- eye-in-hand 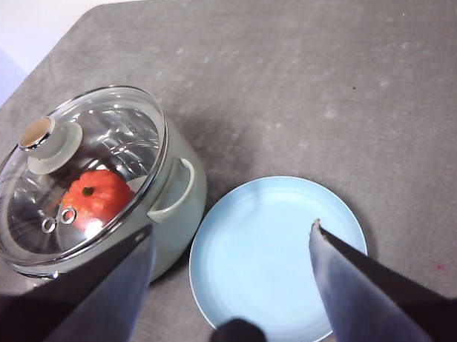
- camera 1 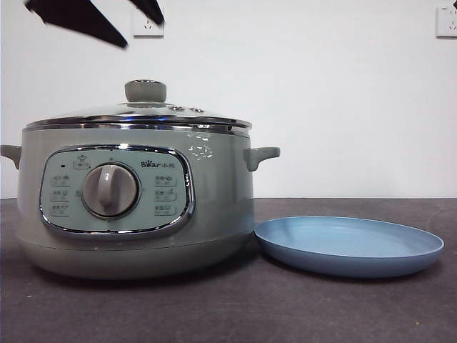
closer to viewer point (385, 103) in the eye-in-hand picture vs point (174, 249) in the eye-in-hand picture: point (174, 249) in the eye-in-hand picture
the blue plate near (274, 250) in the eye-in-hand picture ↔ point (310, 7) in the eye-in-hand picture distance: 0.48 m
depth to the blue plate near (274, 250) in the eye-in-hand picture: 0.40 m
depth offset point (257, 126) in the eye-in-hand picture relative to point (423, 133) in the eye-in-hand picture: 0.10 m
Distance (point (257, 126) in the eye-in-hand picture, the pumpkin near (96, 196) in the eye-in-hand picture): 0.25 m
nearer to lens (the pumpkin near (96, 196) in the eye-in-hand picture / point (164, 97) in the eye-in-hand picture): the pumpkin near (96, 196) in the eye-in-hand picture
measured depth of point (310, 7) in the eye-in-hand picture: 0.63 m
